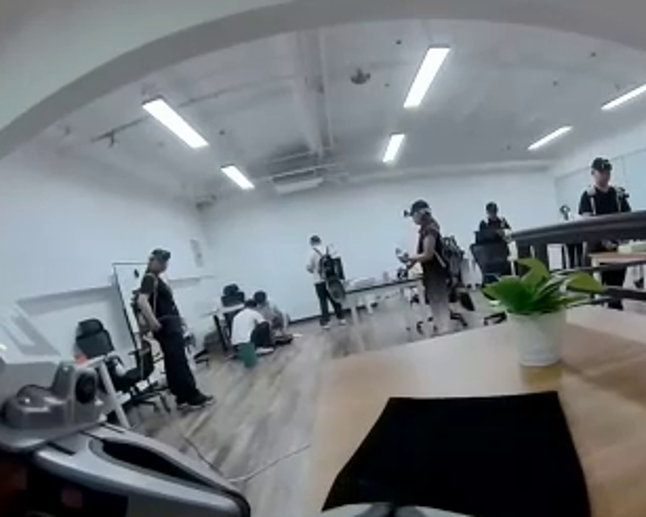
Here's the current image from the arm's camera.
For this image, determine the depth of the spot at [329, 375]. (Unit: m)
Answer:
Close to 0.7 metres.
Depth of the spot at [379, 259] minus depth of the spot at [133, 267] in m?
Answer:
1.7 metres farther.
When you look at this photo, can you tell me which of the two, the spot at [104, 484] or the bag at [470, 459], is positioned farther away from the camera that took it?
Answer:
My answer is the bag at [470, 459].
